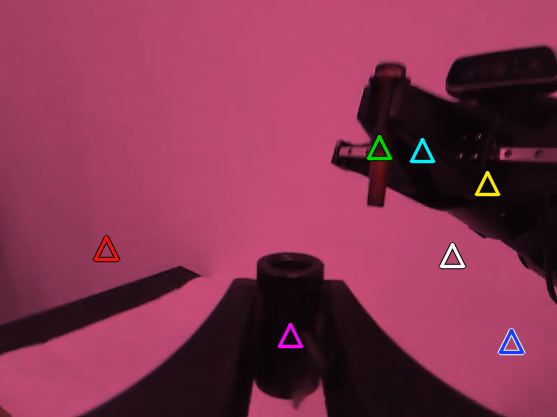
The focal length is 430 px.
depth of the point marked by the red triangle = 102.7 centimeters
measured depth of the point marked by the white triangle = 63.5 centimeters
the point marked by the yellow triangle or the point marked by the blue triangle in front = the point marked by the yellow triangle
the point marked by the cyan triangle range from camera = 23.8 centimeters
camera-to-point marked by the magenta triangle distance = 10.9 centimeters
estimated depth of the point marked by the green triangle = 22.7 centimeters
